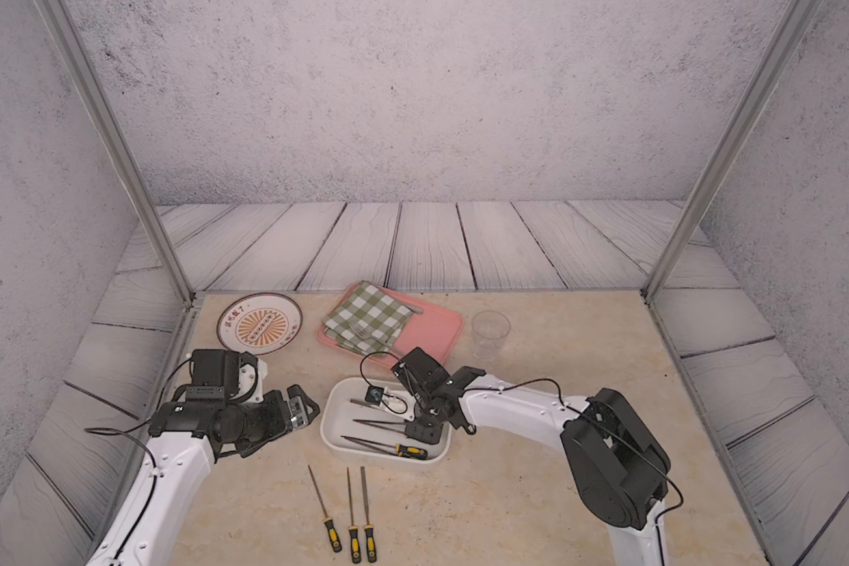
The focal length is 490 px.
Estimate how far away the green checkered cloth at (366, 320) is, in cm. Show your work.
Opposite edges: (335, 302), (397, 337)
True size ≈ 17.9 cm
Size in pixels = √((397 - 335)² + (337 - 302)²) = 71 px
Depth = focal length × true size / size in pixels = 490 × 17.9 / 71 = 123.5 cm
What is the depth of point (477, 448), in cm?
96.8
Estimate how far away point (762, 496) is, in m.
0.91
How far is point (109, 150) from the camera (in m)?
0.94
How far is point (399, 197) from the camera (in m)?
1.07
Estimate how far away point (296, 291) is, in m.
1.27
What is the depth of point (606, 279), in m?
1.25
